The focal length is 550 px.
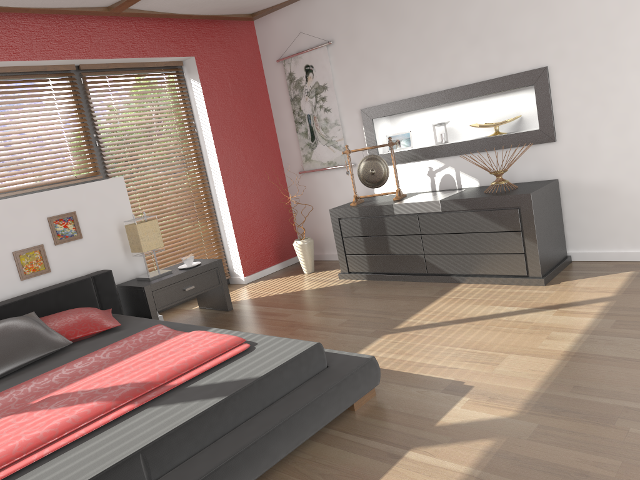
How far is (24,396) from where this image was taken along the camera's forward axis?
8.00 ft

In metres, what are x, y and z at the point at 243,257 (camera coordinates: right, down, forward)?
(-0.72, 0.17, 5.23)

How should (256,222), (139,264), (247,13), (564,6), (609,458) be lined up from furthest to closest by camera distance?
(256,222) → (247,13) → (139,264) → (564,6) → (609,458)

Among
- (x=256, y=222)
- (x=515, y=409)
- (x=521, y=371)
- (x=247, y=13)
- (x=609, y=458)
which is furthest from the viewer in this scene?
(x=256, y=222)

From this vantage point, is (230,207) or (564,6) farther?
(230,207)

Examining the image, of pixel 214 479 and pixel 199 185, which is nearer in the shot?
pixel 214 479

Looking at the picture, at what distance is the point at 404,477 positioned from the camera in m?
1.91

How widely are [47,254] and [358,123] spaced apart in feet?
8.88

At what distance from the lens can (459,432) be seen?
2.12 metres

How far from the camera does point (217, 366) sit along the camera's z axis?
2.42 m

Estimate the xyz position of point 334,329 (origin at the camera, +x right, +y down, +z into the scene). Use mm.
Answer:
(89, 570, 3521)

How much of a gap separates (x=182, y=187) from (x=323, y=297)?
175 cm

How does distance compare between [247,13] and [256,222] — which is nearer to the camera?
[247,13]

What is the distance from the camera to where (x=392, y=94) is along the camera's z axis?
181 inches

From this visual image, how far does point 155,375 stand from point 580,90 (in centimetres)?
316

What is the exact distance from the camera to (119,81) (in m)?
4.54

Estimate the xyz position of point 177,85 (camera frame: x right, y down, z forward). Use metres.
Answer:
(-1.27, -1.38, 4.95)

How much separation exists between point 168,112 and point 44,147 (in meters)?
1.17

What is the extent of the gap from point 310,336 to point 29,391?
159 centimetres

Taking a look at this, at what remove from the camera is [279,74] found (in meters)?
5.36

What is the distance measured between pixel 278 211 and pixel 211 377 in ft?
11.1

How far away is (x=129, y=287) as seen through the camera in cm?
402

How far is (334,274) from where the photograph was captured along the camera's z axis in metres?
4.93
